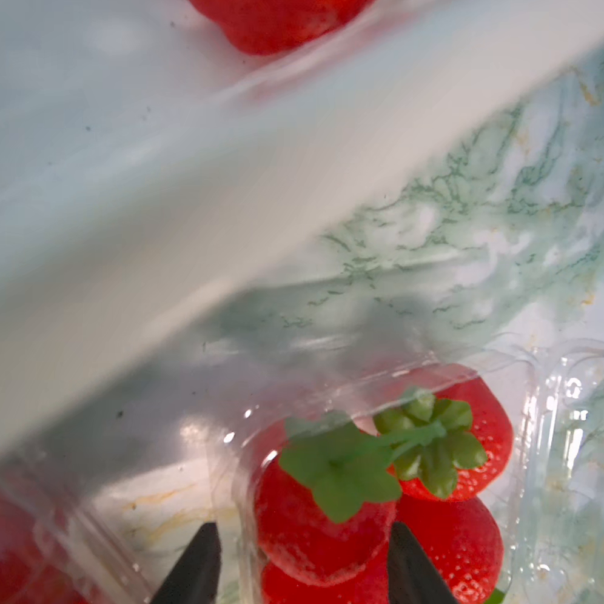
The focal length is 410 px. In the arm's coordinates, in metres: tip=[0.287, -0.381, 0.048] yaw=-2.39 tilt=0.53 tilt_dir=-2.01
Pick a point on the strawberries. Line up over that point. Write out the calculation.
Strawberries: pixel (325, 539)
Spot straight below the gripper: (274, 516)
Gap right in the picture ≈ 0.010 m
Gap up in the picture ≈ -0.002 m
Picture right, in the arm's axes = (cos(yaw), sin(yaw)) = (cos(-2.39), sin(-2.39)) = (-0.731, -0.683)
Picture up, in the arm's axes = (-sin(yaw), cos(yaw)) = (0.683, -0.731)
Move = gap right · picture right + gap up · picture up = 0.010 · (-0.731, -0.683) + (-0.002) · (0.683, -0.731) = (-0.009, -0.005) m
New position = tip + move = (0.287, -0.381) + (-0.009, -0.005) = (0.278, -0.386) m
Distance to move = √((-0.009)² + (-0.005)²) = 0.010 m
Lined up before the move (within 0.02 m)? 0.010 < 0.02, so yes
